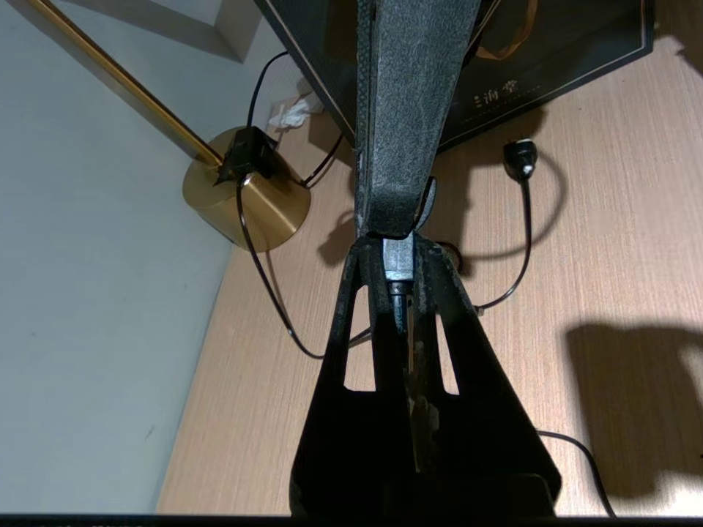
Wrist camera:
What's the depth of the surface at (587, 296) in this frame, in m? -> 0.390
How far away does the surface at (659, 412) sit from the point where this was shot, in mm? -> 328
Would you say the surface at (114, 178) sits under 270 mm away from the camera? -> no
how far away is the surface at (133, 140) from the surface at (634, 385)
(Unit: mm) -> 534
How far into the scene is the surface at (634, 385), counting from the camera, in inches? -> 13.5
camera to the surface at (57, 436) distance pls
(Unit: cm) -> 41.6
